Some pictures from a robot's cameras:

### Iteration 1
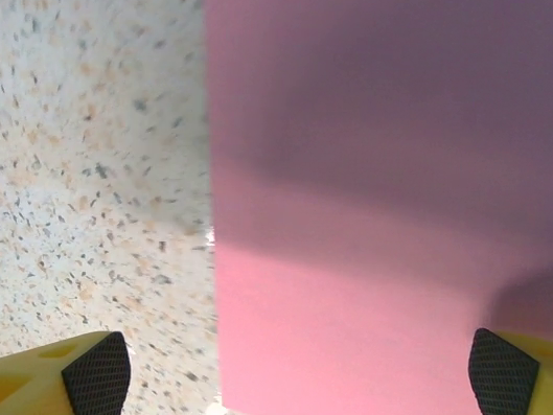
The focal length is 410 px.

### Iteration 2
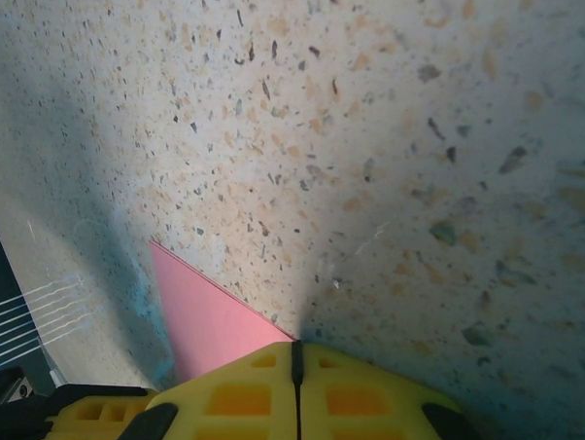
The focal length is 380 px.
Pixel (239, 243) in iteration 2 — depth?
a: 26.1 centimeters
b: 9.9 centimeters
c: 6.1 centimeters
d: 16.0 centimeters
b

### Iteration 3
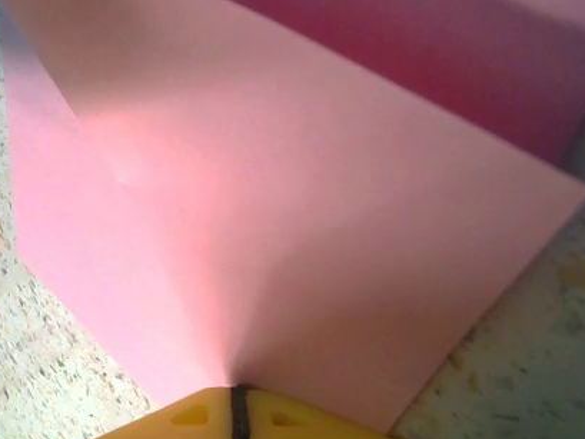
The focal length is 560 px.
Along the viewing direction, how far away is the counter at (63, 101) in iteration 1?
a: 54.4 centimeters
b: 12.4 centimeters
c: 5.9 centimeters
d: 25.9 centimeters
b
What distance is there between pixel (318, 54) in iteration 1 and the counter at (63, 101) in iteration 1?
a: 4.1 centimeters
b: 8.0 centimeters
b

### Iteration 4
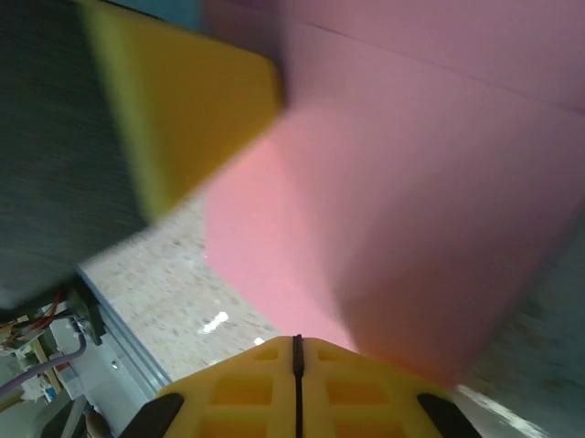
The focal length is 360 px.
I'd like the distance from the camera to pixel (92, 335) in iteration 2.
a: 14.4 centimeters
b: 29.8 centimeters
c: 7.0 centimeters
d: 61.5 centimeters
b
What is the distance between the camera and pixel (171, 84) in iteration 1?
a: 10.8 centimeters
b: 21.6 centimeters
a
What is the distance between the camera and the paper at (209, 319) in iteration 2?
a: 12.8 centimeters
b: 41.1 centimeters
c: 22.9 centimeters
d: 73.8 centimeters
a
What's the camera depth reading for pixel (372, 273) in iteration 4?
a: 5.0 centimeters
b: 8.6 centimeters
b
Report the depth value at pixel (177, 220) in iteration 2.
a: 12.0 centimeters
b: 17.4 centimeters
a
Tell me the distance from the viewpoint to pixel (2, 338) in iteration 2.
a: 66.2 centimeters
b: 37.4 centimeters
a
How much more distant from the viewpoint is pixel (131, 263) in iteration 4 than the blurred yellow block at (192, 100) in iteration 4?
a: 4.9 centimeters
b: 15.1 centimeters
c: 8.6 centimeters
b
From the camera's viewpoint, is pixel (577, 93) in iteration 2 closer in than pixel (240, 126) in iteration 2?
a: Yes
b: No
a
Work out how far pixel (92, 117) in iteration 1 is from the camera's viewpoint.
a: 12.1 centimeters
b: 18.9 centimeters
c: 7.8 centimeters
a
